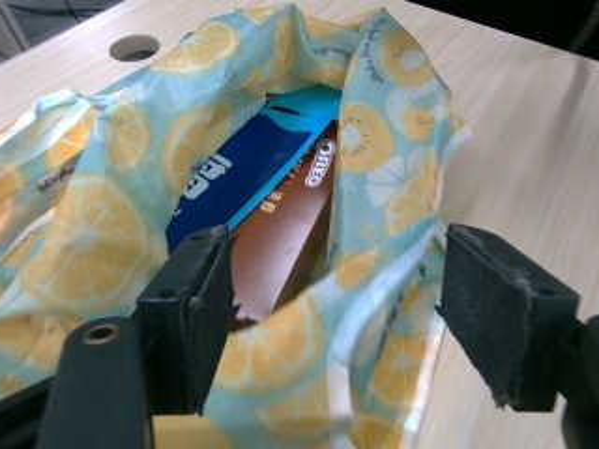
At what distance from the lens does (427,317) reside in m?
0.237

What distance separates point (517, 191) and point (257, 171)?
0.674ft

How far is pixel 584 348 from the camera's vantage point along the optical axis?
63 mm

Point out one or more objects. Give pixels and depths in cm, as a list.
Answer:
- blue box (238, 173): 23.7 cm
- brown packet (285, 247): 21.2 cm

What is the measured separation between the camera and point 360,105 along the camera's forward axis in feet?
0.754

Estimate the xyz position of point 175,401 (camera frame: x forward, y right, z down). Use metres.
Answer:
(0.072, -0.022, 0.031)

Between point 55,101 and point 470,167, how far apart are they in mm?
294

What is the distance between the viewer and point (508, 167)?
0.324 metres

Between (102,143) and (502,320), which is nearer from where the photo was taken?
(502,320)

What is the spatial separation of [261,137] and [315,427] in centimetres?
16.9

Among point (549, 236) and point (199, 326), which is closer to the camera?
point (199, 326)

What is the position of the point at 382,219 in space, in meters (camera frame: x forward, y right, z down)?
(0.195, 0.040, -0.002)

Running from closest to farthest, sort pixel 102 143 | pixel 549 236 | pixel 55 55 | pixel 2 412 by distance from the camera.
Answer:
pixel 2 412 → pixel 102 143 → pixel 549 236 → pixel 55 55

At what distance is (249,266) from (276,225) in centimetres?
2.8

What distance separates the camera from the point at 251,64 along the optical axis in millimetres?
238

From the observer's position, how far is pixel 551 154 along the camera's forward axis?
0.334m

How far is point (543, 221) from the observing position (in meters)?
0.292

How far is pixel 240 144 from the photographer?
25.0 centimetres
